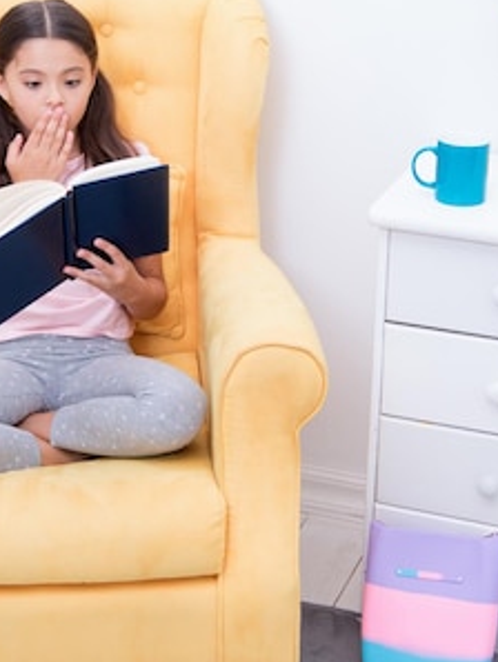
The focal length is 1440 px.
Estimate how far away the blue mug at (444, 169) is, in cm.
198.7
